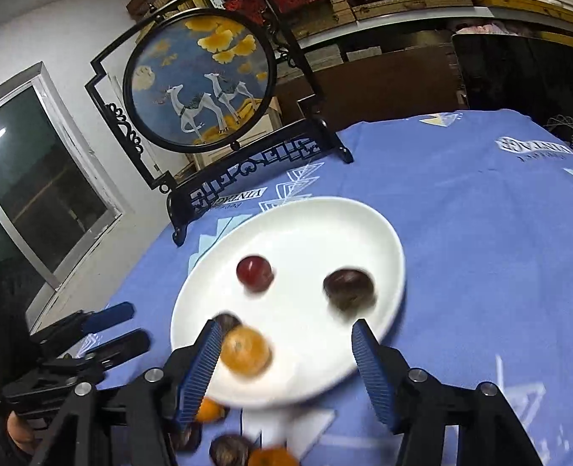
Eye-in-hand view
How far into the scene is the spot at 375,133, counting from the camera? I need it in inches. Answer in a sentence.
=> Seen from the camera, the spot at 375,133 lies at a depth of 20.8 inches.
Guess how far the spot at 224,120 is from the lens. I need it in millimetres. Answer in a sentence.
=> From the viewpoint of this photo, the spot at 224,120 is 473 millimetres away.
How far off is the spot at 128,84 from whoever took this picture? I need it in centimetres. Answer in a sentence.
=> Seen from the camera, the spot at 128,84 lies at a depth of 39.3 centimetres.
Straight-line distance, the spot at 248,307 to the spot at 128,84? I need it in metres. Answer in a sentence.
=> The direct distance between the spot at 248,307 and the spot at 128,84 works out to 0.493 metres.
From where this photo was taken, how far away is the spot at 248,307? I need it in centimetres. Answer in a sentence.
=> The camera is separated from the spot at 248,307 by 28.0 centimetres.
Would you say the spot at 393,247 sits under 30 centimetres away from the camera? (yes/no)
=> yes
